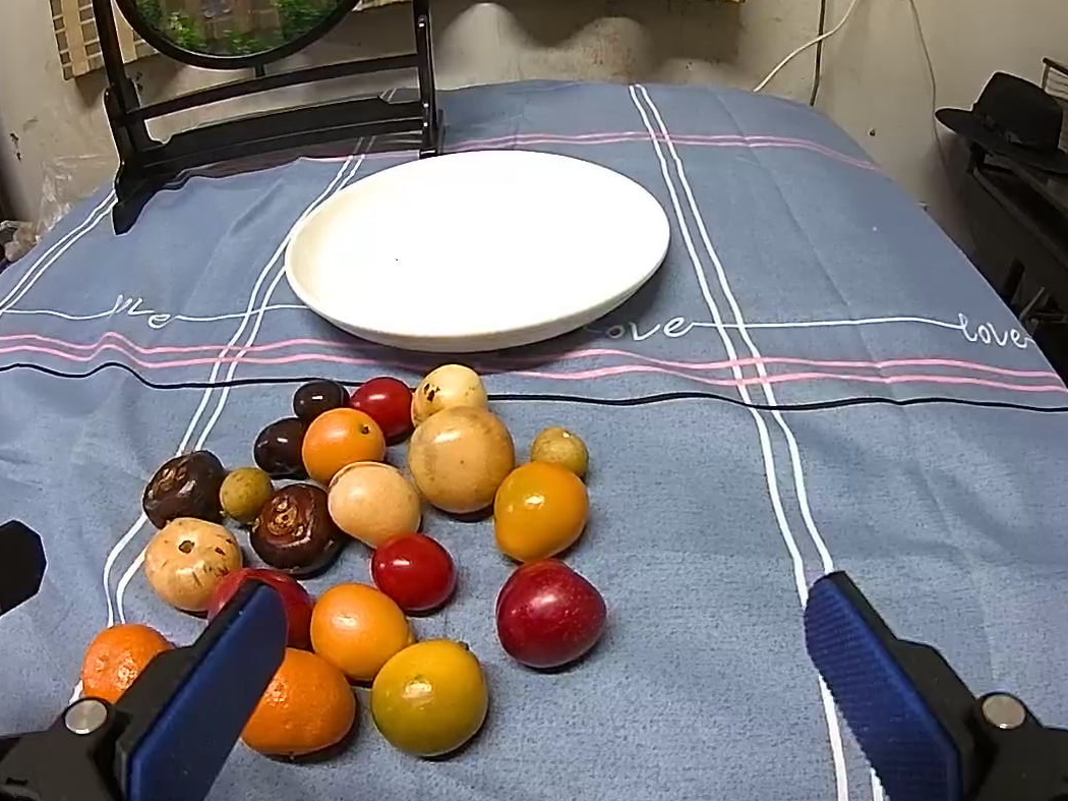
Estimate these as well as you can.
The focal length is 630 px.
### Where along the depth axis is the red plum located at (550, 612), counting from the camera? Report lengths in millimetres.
202 mm

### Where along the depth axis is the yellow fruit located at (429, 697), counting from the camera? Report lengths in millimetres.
179 mm

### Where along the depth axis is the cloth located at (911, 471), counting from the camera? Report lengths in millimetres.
270 mm

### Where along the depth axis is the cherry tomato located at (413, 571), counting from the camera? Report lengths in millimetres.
224 mm

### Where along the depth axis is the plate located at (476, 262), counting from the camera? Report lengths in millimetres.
415 mm

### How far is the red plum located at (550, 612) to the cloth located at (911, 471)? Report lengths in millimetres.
194 mm

